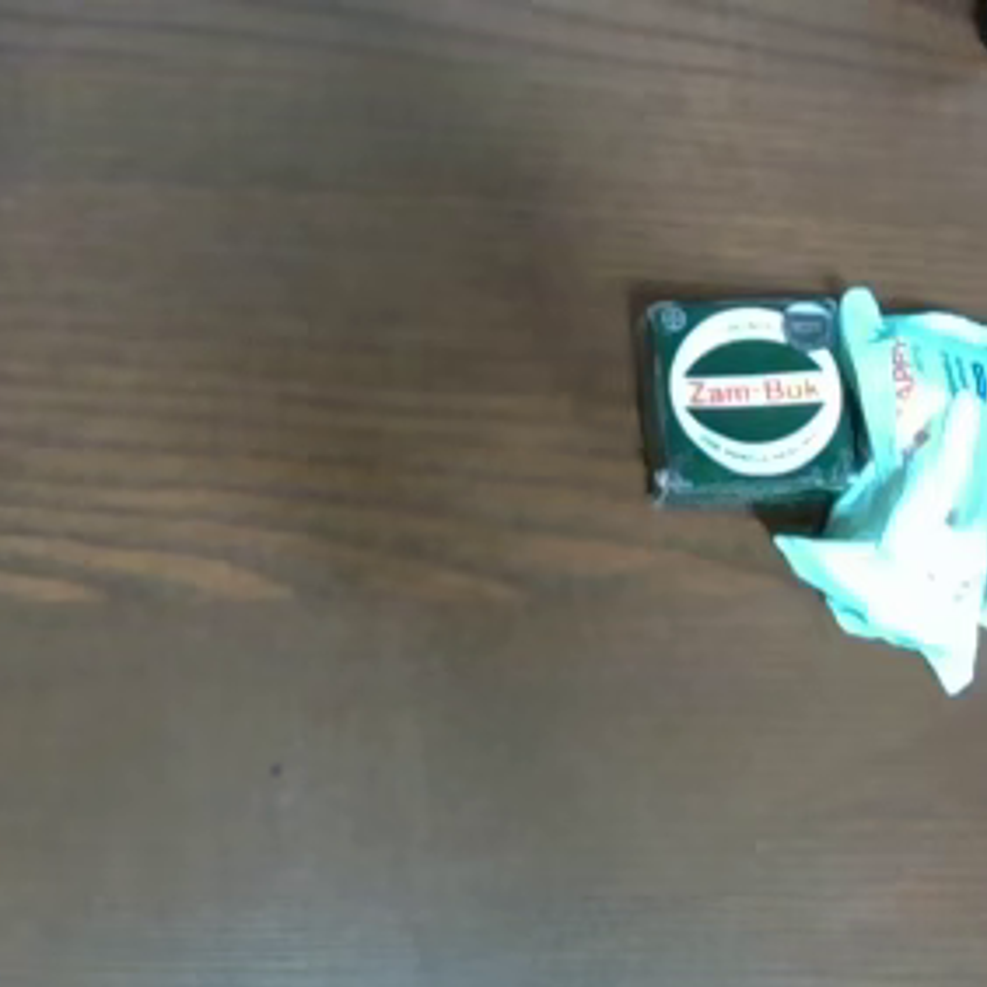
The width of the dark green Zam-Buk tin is 65 mm.
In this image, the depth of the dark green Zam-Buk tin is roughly 361 mm.
